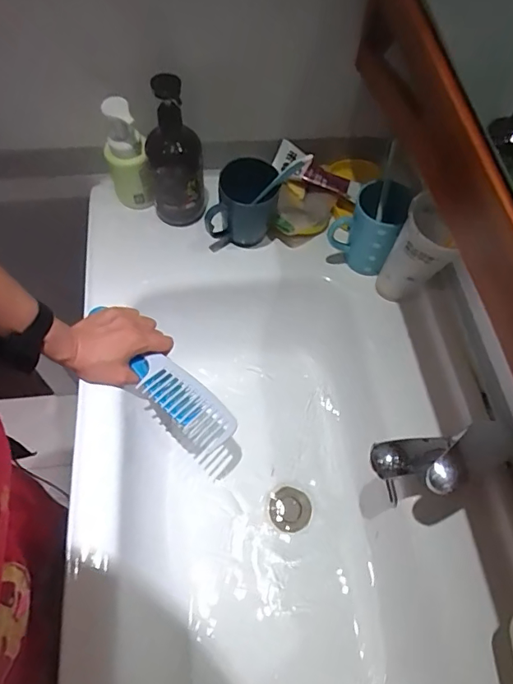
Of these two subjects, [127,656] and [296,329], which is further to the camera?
[296,329]

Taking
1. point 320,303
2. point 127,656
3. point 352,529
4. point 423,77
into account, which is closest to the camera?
point 423,77

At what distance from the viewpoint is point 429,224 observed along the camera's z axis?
2.004ft

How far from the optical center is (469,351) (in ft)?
2.04

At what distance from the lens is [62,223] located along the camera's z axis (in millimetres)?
769

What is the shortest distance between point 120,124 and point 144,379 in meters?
0.33

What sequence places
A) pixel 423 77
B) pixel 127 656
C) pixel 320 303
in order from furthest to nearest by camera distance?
pixel 320 303, pixel 127 656, pixel 423 77

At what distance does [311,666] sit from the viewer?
0.58 m

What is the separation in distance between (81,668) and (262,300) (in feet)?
1.67

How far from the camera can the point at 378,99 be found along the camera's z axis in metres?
0.59

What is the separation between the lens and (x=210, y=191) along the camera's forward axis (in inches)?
30.99

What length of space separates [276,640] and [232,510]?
0.17 meters

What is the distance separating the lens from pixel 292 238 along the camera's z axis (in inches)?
28.58

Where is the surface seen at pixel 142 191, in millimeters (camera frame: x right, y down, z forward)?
(-165, -218, 700)

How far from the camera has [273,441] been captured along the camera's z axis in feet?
2.38

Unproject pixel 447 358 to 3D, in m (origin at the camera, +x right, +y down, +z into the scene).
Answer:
(0.265, 0.022, 0.669)

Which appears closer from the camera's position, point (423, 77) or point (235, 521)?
point (423, 77)

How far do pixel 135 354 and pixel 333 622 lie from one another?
1.378 feet

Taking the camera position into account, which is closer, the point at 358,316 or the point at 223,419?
the point at 223,419

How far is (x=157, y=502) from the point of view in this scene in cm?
65.8

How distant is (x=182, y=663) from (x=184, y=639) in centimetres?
2.4

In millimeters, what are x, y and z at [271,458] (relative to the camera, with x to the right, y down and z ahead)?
(23, 173, 716)

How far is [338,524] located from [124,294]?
47.7 cm
